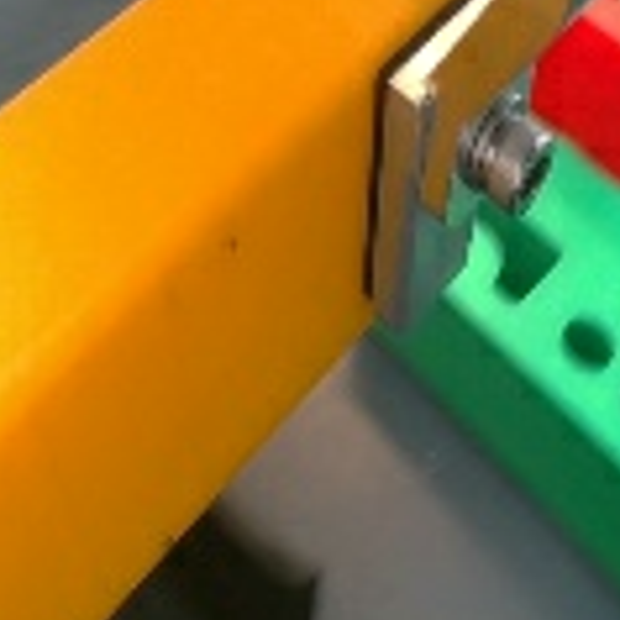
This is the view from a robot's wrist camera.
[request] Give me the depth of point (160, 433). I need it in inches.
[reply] 5.0 in
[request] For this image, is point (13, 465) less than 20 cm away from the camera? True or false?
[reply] true
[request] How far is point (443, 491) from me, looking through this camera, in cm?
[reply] 36.6 cm
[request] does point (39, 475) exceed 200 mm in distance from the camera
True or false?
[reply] false
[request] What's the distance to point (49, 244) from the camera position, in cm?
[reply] 10.9 cm
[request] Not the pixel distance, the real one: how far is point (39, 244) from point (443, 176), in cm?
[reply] 6.4 cm
